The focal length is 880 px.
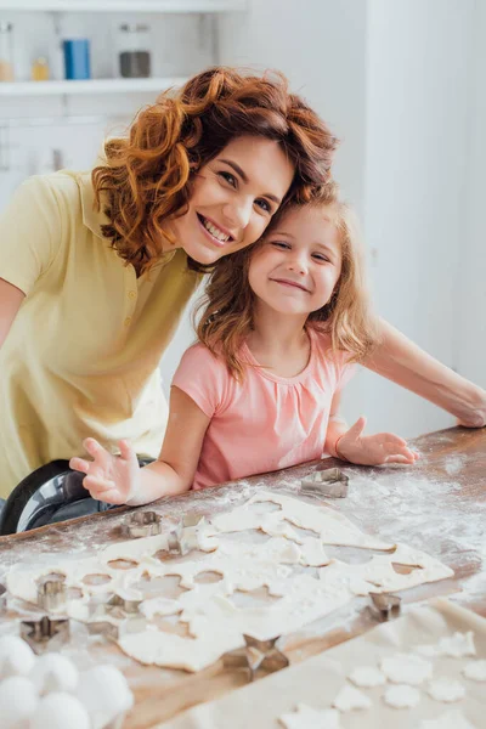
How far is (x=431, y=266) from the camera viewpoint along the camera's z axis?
9.07 feet

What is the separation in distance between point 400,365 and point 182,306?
402mm

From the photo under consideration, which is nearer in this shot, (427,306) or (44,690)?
(44,690)

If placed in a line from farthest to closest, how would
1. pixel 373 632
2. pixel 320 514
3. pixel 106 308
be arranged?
1. pixel 106 308
2. pixel 320 514
3. pixel 373 632

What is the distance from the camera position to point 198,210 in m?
1.34

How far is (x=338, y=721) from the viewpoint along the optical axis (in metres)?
0.77

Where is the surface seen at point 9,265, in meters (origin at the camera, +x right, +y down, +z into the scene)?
(-0.35, -0.15, 1.30)

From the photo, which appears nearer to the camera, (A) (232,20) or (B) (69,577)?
(B) (69,577)

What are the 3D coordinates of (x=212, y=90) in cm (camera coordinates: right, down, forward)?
(-5, -40, 128)

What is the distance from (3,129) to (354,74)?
108cm

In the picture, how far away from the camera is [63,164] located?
9.32 feet

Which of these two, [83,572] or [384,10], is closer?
[83,572]

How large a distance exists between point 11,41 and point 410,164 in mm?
1252

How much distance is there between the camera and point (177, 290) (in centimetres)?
151

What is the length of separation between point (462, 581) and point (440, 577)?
0.02 m

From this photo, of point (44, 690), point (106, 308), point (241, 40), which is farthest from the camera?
point (241, 40)

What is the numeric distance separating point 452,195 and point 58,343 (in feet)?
5.47

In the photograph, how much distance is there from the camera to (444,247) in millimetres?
2773

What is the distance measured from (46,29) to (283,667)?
237 centimetres

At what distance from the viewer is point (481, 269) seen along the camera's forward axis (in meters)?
2.74

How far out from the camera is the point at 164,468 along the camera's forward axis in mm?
1340

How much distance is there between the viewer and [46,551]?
110 cm

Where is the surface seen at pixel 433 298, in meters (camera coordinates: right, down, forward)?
(0.60, -0.21, 2.79)
